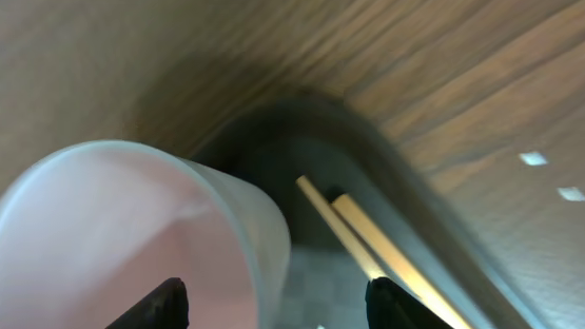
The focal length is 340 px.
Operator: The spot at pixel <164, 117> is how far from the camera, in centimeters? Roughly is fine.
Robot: 17 centimeters
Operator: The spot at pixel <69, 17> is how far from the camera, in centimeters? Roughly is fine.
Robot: 18 centimeters
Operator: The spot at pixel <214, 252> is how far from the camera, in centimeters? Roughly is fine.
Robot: 15 centimeters
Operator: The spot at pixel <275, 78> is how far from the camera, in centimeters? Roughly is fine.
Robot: 16 centimeters
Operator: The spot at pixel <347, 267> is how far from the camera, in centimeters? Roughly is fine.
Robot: 15 centimeters
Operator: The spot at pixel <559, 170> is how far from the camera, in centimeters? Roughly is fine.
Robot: 14 centimeters
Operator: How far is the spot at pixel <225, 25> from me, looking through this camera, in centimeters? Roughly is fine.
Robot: 17 centimeters
